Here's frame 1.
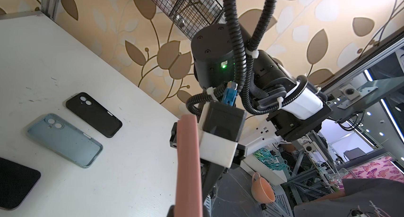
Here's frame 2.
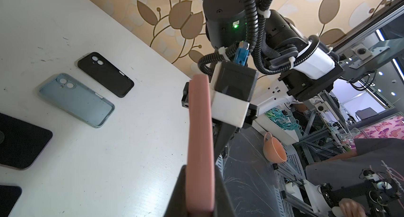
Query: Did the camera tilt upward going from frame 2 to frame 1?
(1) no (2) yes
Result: 2
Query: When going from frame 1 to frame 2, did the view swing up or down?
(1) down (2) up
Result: 1
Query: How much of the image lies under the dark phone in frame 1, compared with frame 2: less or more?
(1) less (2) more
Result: 1
